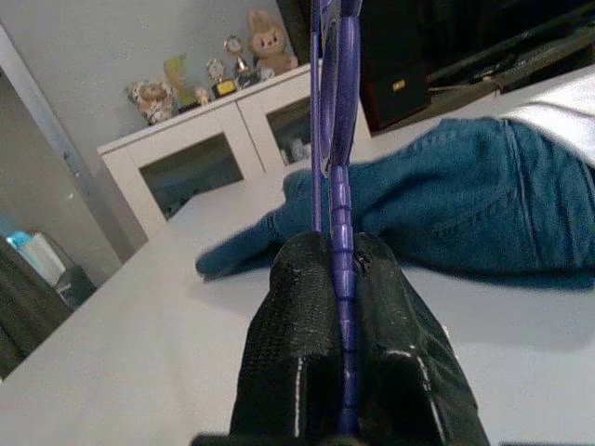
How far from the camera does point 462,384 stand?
61 millimetres

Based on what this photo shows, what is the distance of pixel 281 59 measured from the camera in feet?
4.312

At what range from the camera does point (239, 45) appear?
4.201ft

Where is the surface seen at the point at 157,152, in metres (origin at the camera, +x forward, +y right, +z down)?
(0.966, -0.367, -0.182)

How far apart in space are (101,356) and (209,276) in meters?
0.135

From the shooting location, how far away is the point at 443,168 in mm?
261

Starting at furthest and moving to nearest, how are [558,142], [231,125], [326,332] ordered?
1. [231,125]
2. [558,142]
3. [326,332]

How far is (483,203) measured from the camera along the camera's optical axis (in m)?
0.245

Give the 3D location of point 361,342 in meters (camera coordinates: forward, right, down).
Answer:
(0.064, 0.010, 0.020)

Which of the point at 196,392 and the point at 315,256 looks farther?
the point at 196,392

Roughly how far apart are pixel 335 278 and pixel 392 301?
0.045ft

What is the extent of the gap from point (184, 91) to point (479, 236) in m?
1.178

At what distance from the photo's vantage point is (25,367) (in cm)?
42.0

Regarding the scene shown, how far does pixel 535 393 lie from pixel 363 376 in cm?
17.0

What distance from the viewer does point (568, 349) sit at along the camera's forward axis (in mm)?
198

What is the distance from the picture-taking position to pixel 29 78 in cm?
114.1

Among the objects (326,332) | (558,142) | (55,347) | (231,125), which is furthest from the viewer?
(231,125)

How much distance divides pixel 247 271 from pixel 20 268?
0.983 meters

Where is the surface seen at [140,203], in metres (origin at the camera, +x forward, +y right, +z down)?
(0.971, -0.412, -0.051)

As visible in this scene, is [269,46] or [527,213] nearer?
[527,213]

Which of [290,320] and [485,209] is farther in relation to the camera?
[485,209]

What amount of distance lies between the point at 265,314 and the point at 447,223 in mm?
222

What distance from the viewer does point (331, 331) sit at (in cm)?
6.2
